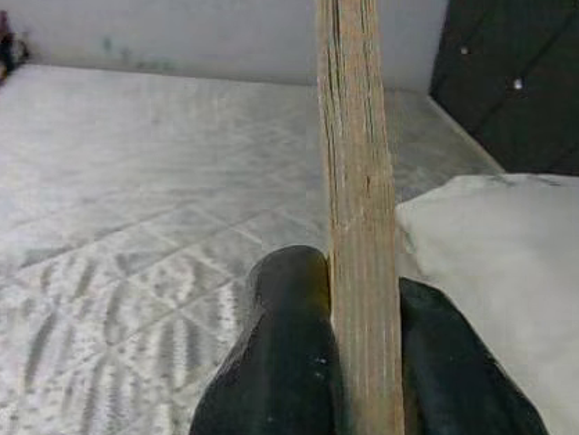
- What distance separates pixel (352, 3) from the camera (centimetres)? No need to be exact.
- 10 centimetres
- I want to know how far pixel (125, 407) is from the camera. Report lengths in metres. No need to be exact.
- 0.55 metres
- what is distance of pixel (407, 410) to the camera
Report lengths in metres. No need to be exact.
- 0.07 metres
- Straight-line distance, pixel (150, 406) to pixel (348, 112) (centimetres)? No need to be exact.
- 53 centimetres
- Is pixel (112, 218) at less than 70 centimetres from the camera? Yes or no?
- no
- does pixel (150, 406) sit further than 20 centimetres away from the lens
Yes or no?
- yes
